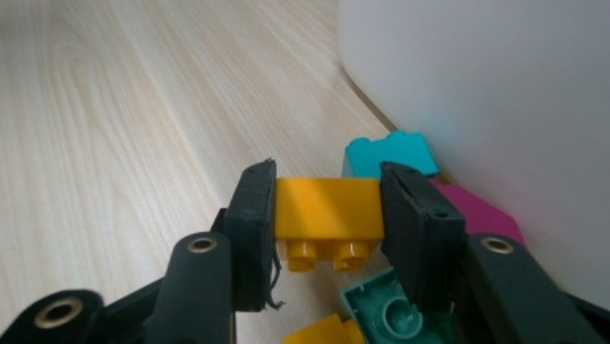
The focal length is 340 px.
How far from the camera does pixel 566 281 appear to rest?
0.119 meters

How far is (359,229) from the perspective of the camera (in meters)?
0.091

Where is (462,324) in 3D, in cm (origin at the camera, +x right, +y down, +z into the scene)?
(3.1, 3.1, 7.0)

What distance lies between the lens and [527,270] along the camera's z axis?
6.2cm

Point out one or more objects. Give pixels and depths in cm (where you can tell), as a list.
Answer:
- teal brick (387, 157)
- white bin (500, 95): 10.2 cm
- green brick (391, 314): 12.1 cm
- yellow brick (327, 207): 9.3 cm

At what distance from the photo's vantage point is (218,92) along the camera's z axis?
193 mm

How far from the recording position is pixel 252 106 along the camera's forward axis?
0.614 feet

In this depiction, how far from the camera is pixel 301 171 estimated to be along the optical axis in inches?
6.57

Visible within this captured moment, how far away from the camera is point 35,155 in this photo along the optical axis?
0.576 ft

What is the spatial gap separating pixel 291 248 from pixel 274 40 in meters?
0.160

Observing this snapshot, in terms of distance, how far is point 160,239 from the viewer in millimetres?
152

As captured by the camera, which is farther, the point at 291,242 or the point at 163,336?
the point at 291,242

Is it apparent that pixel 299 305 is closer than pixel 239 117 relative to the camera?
Yes

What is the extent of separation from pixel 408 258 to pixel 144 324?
0.056m

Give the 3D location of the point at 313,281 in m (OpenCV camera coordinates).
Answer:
(0.004, 0.045, 0.141)

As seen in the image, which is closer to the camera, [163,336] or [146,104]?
[163,336]

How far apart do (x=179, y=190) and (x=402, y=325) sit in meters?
0.113

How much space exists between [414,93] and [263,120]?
8.0 cm
